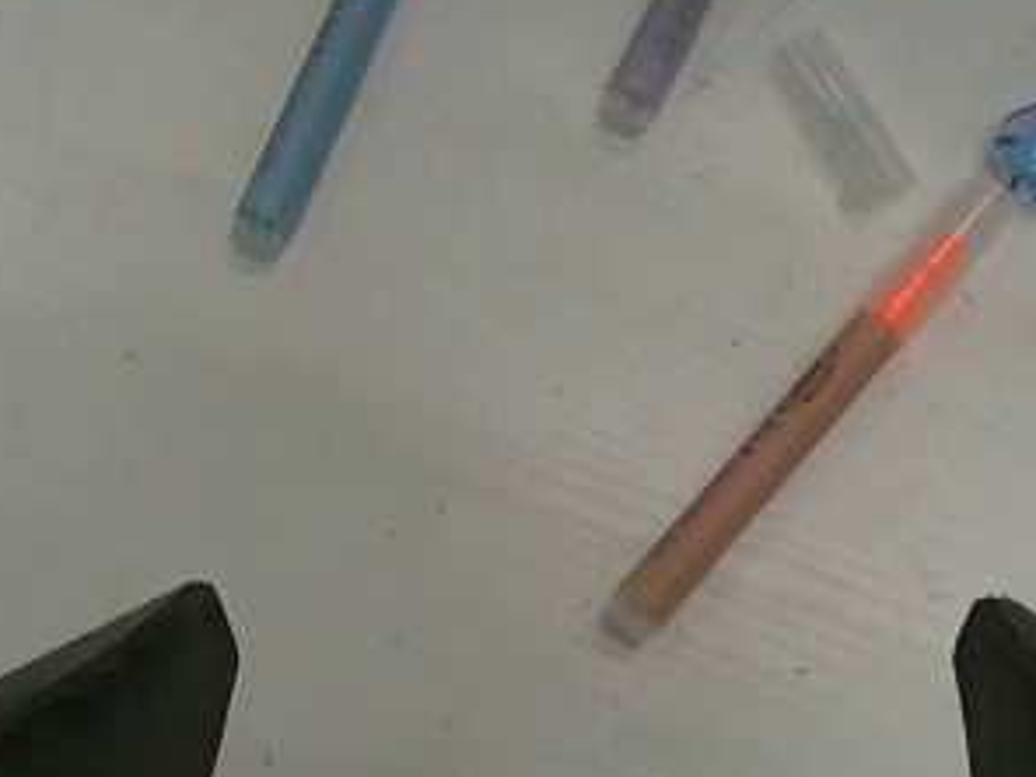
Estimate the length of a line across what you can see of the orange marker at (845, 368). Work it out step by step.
Real size ≈ 12.5 cm
Edge pixels: (615, 636), (1003, 185)
Apparent size = √((1003 - 615)² + (636 - 185)²) = 595 px
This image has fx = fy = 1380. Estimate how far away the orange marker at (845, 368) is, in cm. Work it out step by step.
Distance = focal length · real size / apparent size = 1380 · 12.5 / 595 = 29.0 cm
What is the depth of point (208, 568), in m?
0.271
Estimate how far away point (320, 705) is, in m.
0.267
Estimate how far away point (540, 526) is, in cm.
27.5
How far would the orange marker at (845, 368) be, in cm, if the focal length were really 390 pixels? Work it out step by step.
Distance = focal length · real size / apparent size = 390 · 12.5 / 595 = 8.2 cm
